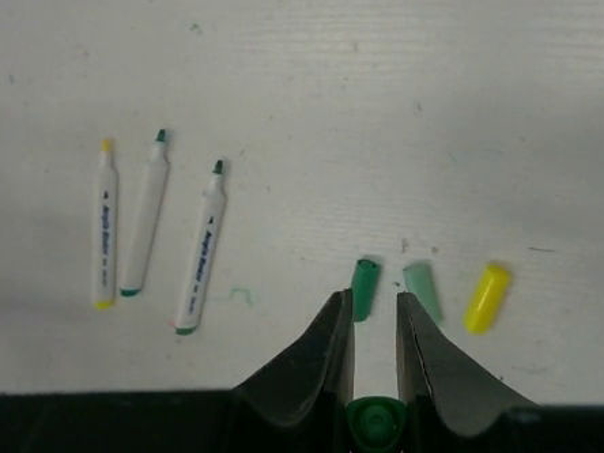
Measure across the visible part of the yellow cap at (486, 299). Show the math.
Real size ≈ 3.3 cm
Edge pixels: (472, 333), (501, 267)
Size in pixels = √((501 − 472)² + (333 − 267)²) = 72 px
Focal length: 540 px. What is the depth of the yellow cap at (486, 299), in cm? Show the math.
Depth = focal length × real size ÷ size in pixels = 540 × 3.3 ÷ 72 = 24.8 cm
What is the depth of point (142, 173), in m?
0.32
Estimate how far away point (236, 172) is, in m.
0.29
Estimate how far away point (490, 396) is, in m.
0.08
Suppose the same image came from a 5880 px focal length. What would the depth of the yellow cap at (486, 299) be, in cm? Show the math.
Depth = focal length × real size ÷ size in pixels = 5880 × 3.3 ÷ 72 = 269.5 cm
